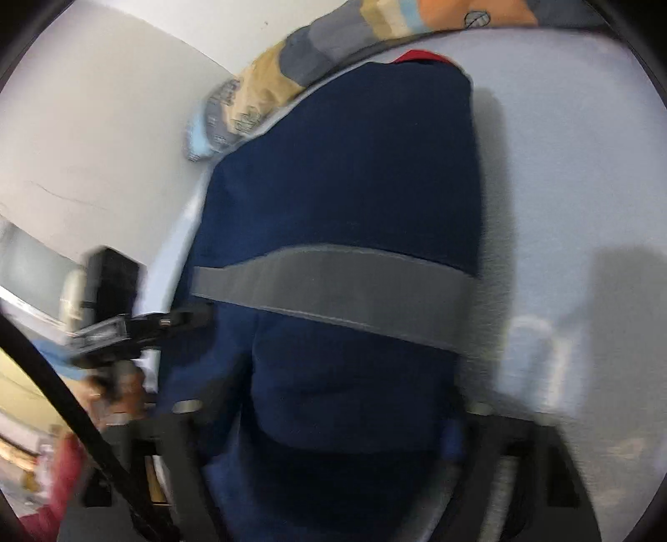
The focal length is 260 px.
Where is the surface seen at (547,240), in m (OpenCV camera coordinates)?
(0.094, -0.020, 0.079)

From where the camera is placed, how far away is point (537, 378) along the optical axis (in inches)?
2.58

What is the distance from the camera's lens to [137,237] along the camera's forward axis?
0.703m

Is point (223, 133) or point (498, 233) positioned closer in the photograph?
point (498, 233)

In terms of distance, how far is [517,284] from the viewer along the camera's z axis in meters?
0.085

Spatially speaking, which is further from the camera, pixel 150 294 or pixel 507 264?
pixel 150 294

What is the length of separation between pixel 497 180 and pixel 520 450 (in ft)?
0.406

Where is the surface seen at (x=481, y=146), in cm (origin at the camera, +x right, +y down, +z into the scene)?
(9.3, -8.6, 11.9)

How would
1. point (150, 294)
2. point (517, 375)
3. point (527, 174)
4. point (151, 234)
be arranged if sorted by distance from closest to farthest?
point (517, 375) < point (527, 174) < point (150, 294) < point (151, 234)

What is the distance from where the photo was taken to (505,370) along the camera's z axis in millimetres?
76

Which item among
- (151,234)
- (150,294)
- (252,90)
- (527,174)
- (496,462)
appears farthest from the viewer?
(151,234)

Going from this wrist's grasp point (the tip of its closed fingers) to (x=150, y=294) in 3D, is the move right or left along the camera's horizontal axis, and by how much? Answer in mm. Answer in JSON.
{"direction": "left", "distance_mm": 501}

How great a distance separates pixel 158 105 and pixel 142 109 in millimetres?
72

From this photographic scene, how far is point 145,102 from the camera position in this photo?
60.1cm

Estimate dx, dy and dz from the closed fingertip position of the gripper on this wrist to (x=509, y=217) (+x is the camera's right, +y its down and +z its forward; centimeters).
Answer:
(8.3, -6.9, -3.3)

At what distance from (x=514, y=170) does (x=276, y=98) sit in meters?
0.574

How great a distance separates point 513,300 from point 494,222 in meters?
0.040

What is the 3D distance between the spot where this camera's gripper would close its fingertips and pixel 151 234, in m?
0.905

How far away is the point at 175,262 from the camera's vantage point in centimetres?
50.2

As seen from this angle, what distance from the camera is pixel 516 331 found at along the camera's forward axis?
79 millimetres

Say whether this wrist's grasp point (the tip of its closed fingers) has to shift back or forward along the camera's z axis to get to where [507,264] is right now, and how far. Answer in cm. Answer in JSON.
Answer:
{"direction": "back", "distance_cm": 3.9}

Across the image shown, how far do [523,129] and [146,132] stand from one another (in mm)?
1084

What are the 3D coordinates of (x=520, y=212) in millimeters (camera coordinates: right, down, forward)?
(90, -35, 93)

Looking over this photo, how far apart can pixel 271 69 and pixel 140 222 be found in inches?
26.09

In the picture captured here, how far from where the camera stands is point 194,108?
75.9cm

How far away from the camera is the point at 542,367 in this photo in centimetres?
6.6

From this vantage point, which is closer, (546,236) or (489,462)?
(489,462)
